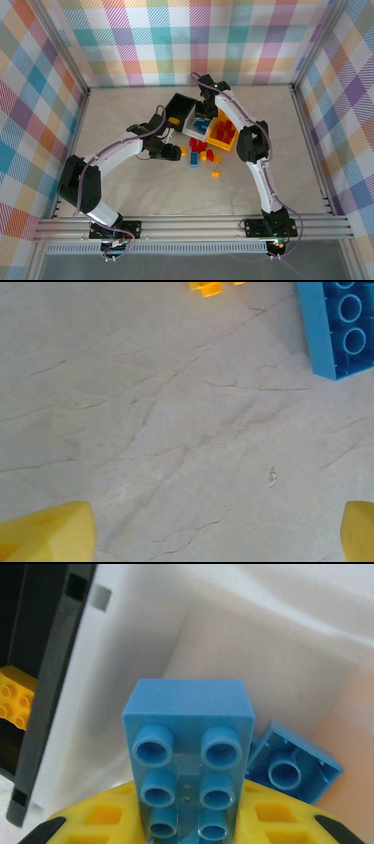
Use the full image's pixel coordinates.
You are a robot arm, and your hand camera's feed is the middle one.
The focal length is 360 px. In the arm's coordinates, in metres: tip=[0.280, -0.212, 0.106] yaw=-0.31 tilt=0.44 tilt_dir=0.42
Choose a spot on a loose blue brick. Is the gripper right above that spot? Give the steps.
Loose blue brick: at (340, 305)
Spot straight below the gripper: (156, 429)
Gap right in the picture ≈ 0.082 m
Gap up in the picture ≈ 0.058 m
Picture right, in the arm's axes = (cos(yaw), sin(yaw)) = (cos(-0.31), sin(-0.31)) = (0.952, -0.305)
Picture up, in the arm's axes = (-sin(yaw), cos(yaw)) = (0.305, 0.952)
Move = gap right * picture right + gap up * picture up = 0.082 * (0.952, -0.305) + 0.058 * (0.305, 0.952) = (0.096, 0.030) m
Target = tip + move = (0.280, -0.212) + (0.096, 0.030) = (0.376, -0.182) m
Length of the move = sqrt(0.096^2 + 0.030^2) = 0.101 m
Lined up (within 0.02 m)? 0.101 >= 0.02, so no
